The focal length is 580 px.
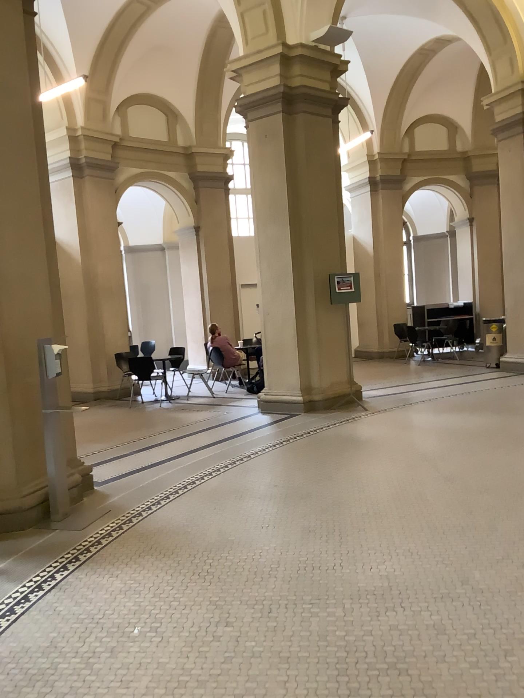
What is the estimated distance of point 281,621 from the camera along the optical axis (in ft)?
8.79

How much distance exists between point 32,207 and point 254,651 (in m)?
3.48

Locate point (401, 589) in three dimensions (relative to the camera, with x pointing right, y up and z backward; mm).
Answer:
(686, -1203, -2887)

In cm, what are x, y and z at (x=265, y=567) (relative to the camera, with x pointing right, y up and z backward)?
(1, -123, -324)

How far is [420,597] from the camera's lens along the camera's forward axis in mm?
2797

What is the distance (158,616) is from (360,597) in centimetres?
98

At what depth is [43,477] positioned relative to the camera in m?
4.28

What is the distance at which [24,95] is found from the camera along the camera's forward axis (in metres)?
4.40

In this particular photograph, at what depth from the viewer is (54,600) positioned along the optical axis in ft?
9.99

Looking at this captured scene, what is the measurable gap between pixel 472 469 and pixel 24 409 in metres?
3.49

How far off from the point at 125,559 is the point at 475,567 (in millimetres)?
1985

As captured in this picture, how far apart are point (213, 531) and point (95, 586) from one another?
879 mm

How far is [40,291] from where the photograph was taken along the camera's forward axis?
175 inches

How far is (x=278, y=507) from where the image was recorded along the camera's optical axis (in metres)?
4.17

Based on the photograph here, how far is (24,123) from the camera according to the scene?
4363 millimetres

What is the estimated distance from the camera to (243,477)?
194 inches

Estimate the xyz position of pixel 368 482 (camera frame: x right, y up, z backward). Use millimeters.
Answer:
(820, -1056, -4520)
